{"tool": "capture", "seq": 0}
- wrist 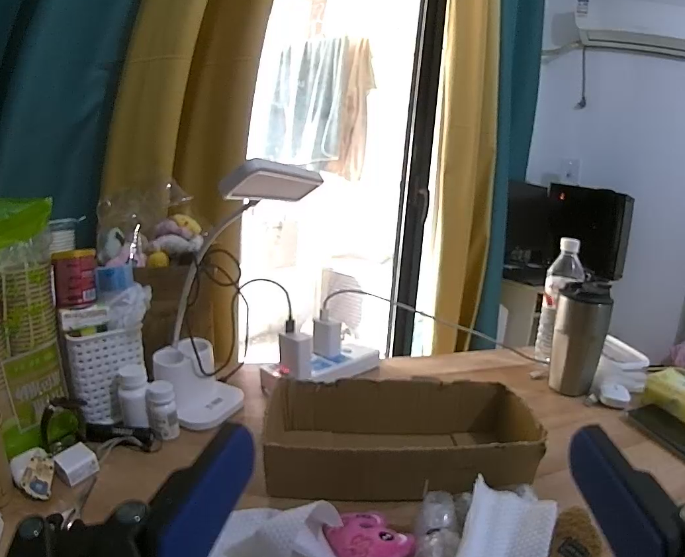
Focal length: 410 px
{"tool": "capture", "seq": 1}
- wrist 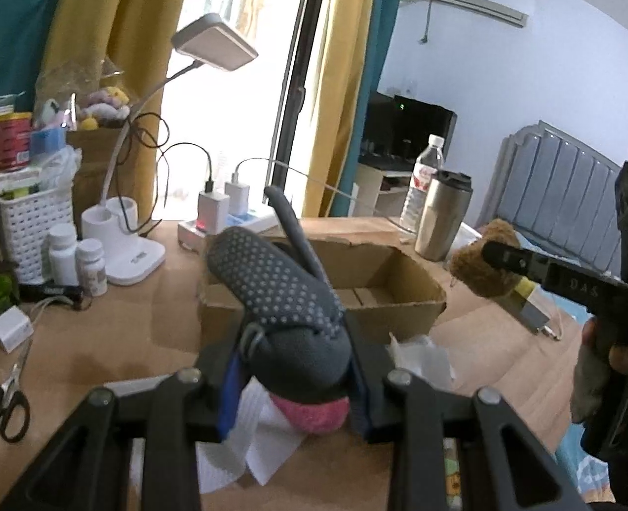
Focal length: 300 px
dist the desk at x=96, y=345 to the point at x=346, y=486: 0.25 meters
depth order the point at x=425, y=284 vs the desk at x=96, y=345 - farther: the point at x=425, y=284
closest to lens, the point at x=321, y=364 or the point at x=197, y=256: the point at x=321, y=364
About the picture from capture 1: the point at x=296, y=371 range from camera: 0.09 meters
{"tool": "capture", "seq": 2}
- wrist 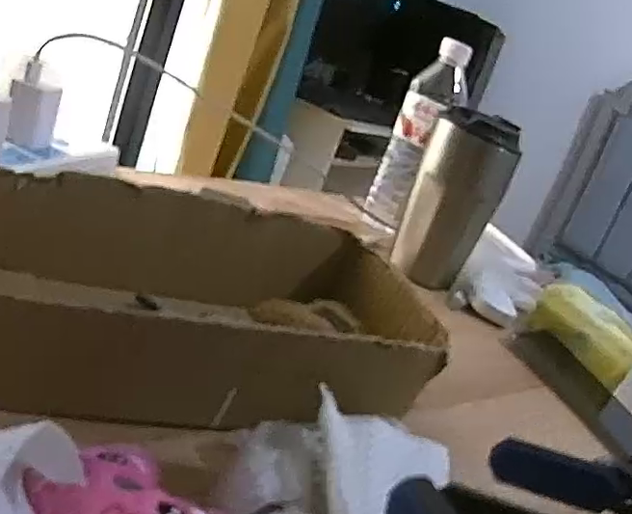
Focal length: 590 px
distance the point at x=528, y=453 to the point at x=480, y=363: 0.25 meters
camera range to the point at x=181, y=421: 0.26 meters
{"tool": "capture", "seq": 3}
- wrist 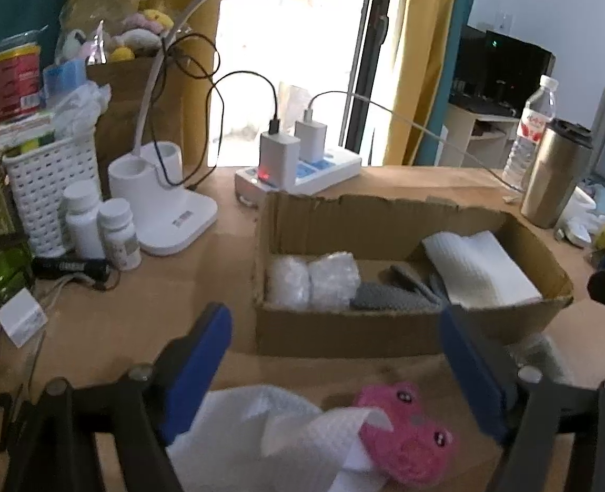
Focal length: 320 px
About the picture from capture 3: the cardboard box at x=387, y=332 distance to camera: 0.20 meters
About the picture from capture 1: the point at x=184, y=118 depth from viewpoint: 1.55 meters
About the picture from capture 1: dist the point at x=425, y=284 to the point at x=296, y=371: 0.31 meters
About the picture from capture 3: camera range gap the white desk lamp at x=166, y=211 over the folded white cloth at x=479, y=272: 0.07 meters
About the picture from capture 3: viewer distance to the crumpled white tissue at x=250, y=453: 0.17 meters
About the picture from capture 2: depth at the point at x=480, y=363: 0.47 meters
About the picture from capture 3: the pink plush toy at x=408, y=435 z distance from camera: 0.15 meters
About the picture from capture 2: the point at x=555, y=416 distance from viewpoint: 0.44 meters
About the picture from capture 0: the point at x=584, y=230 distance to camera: 1.77 meters
